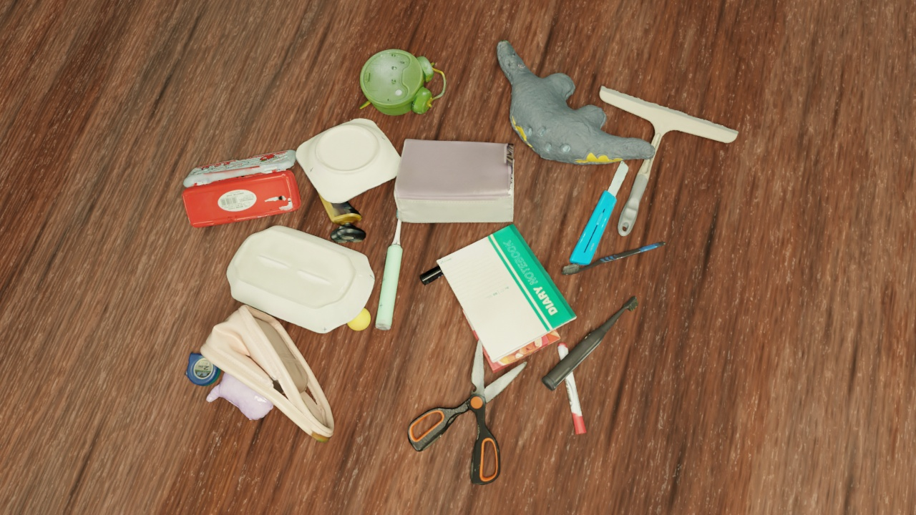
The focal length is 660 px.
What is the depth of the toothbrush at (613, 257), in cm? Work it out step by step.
Opposite edges: (561, 271), (664, 245)
True span across the view ~ 17.7 cm
Span in the image = sqrt((664 - 561)**2 + (271 - 245)**2) = 106 px
Depth = focal length * true span / span in the image = 660 * 17.7 / 106 = 110.2 cm
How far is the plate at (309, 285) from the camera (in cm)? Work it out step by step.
Opposite edges: (235, 254), (366, 303)
True span across the view ~ 23.8 cm
Span in the image = sqrt((366 - 235)**2 + (303 - 254)**2) = 140 px
Depth = focal length * true span / span in the image = 660 * 23.8 / 140 = 112.2 cm
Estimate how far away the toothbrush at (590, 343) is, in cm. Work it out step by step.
Opposite edges: (545, 386), (635, 296)
True span across the view ~ 20.4 cm
Span in the image = sqrt((635 - 545)**2 + (386 - 296)**2) = 127 px
Depth = focal length * true span / span in the image = 660 * 20.4 / 127 = 106.0 cm
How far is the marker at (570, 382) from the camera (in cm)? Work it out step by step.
Opposite edges: (561, 342), (581, 434)
True span across the view ~ 15.0 cm
Span in the image = sqrt((581 - 561)**2 + (434 - 342)**2) = 94 px
Depth = focal length * true span / span in the image = 660 * 15.0 / 94 = 105.3 cm
